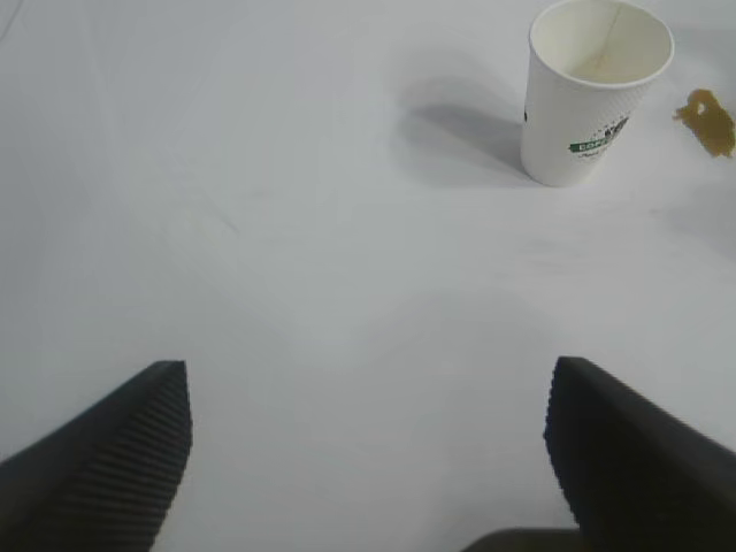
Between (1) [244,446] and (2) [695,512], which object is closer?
(2) [695,512]

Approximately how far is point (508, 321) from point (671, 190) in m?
0.174

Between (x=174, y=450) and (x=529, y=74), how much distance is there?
35.3 cm

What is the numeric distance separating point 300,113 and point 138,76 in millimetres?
151

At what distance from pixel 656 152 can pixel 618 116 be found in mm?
117

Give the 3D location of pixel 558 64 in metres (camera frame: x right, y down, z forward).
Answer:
(0.130, -0.138, 0.420)

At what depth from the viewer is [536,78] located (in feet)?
1.255

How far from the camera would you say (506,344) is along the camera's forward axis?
0.384 metres

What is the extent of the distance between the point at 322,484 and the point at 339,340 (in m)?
0.090

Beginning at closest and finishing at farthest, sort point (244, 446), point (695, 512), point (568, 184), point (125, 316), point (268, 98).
point (695, 512) < point (244, 446) < point (125, 316) < point (568, 184) < point (268, 98)

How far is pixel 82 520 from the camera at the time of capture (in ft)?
0.263

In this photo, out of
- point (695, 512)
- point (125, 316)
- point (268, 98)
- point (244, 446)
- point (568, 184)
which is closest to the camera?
point (695, 512)

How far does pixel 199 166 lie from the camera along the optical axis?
18.57 inches

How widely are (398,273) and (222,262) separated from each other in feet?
0.412

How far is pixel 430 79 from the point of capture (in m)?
0.521

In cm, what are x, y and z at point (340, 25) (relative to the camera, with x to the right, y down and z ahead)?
(-3.1, -22.0, 55.9)

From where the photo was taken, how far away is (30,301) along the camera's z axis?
0.410 meters

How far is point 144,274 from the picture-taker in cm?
42.0

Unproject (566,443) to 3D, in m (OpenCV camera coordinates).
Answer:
(0.037, 0.035, 0.115)

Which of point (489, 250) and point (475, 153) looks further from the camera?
point (475, 153)

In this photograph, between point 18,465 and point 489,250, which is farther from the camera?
point 489,250

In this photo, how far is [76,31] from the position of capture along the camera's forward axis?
55.5 cm

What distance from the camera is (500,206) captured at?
1.460 ft
